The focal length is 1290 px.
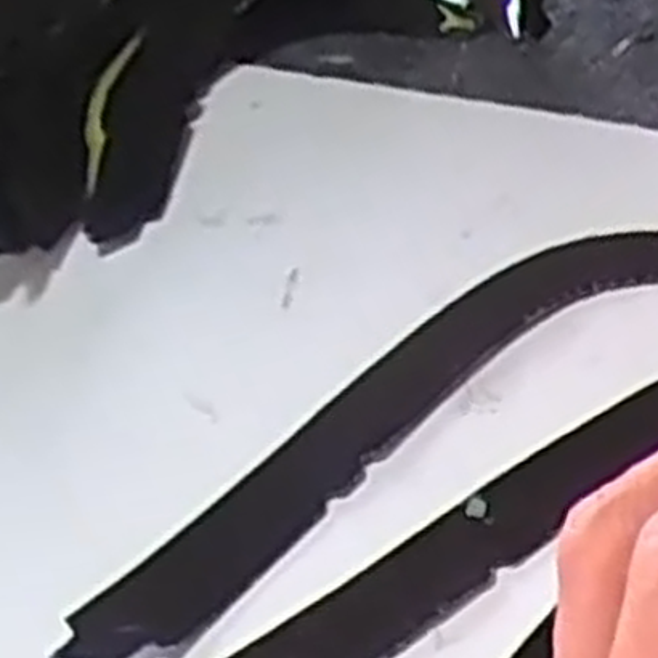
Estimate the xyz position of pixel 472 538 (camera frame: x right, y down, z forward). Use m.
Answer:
(0.029, 0.042, 0.253)

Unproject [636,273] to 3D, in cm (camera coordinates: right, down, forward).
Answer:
(7.7, -1.4, 31.8)

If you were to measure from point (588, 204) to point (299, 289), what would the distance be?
81 mm

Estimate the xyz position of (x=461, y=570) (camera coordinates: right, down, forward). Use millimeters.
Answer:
(26, 47, 247)

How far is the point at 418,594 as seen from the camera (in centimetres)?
24.3

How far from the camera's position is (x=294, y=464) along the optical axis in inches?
10.73

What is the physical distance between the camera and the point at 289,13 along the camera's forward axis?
1.441 ft

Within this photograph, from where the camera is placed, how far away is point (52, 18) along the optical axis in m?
0.406

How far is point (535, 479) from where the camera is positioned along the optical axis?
0.870 feet

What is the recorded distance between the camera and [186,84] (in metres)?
0.403

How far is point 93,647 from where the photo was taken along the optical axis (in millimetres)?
235

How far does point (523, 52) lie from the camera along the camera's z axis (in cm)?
41.6

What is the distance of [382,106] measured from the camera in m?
0.403

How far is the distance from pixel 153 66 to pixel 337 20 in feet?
0.278

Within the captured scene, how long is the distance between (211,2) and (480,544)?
0.747ft

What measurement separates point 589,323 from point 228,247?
98mm
